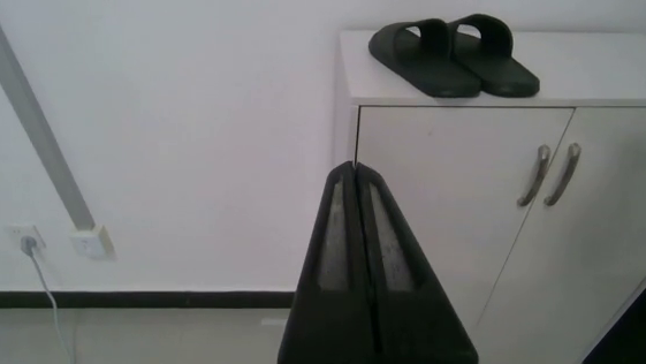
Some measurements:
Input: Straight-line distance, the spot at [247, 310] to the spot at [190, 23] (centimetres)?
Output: 80.0 cm
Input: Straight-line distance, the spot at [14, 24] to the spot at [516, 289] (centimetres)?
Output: 103.0 cm
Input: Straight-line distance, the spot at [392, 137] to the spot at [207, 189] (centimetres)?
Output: 55.6 cm
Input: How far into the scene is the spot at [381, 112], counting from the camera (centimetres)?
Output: 44.7 cm
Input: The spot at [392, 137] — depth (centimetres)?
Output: 46.8 cm
